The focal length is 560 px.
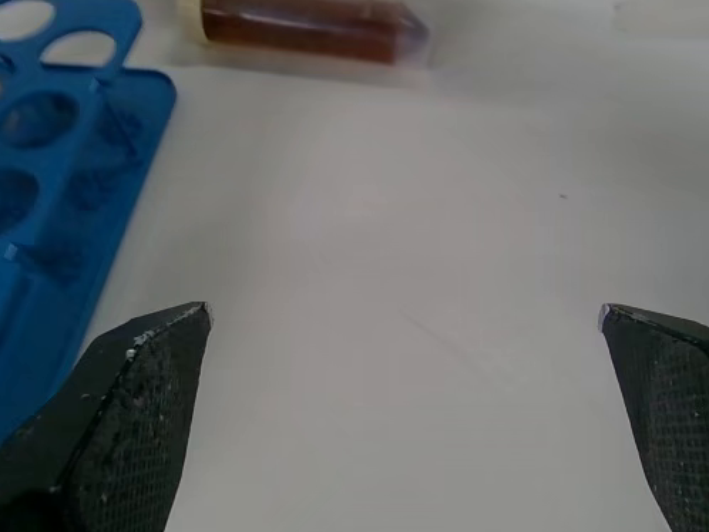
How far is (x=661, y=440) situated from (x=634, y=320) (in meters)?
0.019

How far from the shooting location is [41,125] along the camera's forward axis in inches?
7.97

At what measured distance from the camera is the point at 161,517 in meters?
0.076

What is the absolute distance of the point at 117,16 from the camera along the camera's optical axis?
0.217 metres

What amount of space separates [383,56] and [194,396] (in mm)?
206

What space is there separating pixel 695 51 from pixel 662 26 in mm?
22

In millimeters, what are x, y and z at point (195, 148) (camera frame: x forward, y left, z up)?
(246, 69, 51)

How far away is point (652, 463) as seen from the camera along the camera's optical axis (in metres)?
0.086

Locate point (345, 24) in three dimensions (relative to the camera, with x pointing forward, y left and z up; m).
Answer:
(0.251, 0.004, 0.107)

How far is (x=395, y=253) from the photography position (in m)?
0.213

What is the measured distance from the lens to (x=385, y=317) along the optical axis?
200 mm

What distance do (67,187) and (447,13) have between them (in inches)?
8.07

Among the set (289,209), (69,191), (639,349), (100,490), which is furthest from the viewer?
(289,209)

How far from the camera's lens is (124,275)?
0.706ft

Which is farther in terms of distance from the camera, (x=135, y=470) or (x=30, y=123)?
(x=30, y=123)

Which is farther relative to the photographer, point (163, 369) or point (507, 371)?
point (507, 371)

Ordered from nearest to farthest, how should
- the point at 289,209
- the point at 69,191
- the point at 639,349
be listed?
the point at 639,349, the point at 69,191, the point at 289,209

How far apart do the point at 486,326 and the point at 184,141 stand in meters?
0.152

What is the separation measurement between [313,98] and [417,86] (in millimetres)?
48

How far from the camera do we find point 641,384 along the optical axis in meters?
0.088

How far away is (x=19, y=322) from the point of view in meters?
0.161

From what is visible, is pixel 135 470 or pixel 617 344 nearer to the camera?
pixel 135 470

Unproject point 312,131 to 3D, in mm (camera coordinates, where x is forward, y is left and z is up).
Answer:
(249, 18, 59)
